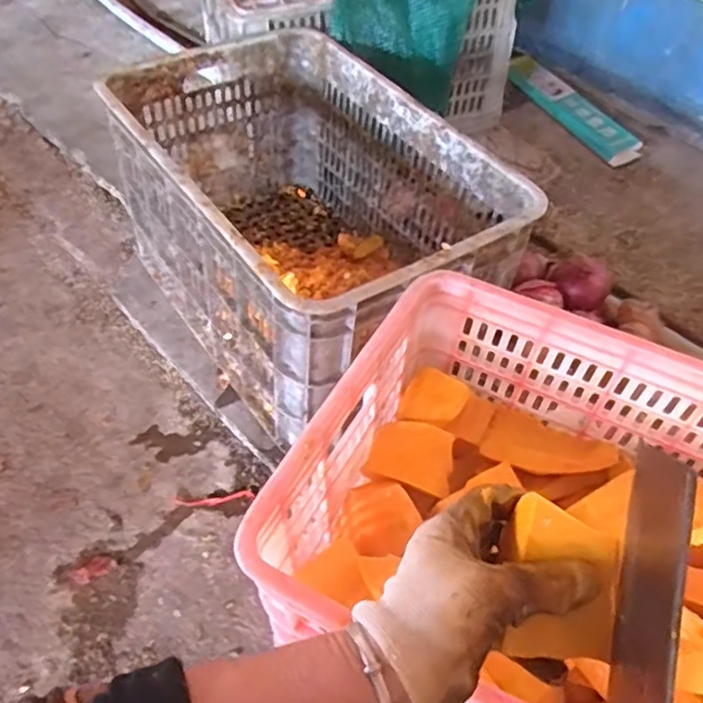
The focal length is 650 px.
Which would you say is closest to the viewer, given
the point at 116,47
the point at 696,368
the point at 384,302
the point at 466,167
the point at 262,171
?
the point at 696,368

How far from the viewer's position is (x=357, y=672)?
11.96 inches

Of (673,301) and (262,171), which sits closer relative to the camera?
(673,301)

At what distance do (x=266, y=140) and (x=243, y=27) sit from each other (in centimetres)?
17.9

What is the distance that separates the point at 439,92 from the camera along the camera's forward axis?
1069 millimetres

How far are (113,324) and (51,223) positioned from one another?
0.272 m

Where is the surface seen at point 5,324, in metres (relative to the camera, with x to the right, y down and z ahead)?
(-0.566, -0.045, 1.058)

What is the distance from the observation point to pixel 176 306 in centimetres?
98.6

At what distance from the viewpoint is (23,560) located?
83.7cm

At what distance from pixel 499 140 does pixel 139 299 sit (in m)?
0.744

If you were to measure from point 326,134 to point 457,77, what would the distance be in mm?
286

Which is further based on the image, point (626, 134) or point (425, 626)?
point (626, 134)

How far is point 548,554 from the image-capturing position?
34.0cm

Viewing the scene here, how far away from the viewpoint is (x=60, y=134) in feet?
4.257

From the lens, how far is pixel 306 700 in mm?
298

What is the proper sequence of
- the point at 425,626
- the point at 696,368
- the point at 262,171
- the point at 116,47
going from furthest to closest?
the point at 116,47 → the point at 262,171 → the point at 696,368 → the point at 425,626

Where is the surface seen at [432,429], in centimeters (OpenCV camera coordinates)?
(8.5, 8.2, 67.7)

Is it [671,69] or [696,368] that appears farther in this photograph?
[671,69]

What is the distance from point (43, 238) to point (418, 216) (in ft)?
2.228

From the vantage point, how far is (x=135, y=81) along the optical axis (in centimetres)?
89.0

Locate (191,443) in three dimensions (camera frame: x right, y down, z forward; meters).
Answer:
(-0.226, 0.130, 0.916)

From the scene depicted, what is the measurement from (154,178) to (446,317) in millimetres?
427

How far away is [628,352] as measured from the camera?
61.4 cm
